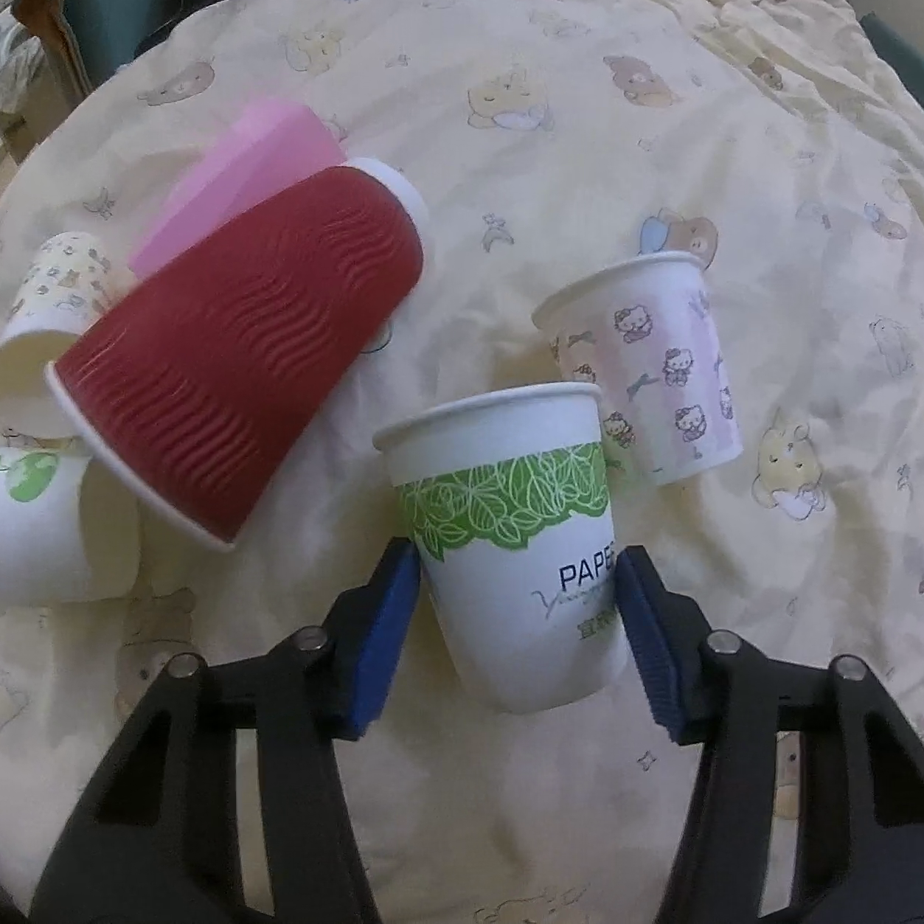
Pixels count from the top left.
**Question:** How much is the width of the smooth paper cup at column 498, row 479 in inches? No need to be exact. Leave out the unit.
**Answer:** 2

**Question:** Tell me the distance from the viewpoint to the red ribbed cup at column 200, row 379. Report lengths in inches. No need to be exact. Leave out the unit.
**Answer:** 4

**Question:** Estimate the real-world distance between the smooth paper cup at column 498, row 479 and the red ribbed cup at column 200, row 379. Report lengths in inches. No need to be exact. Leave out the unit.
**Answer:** 3

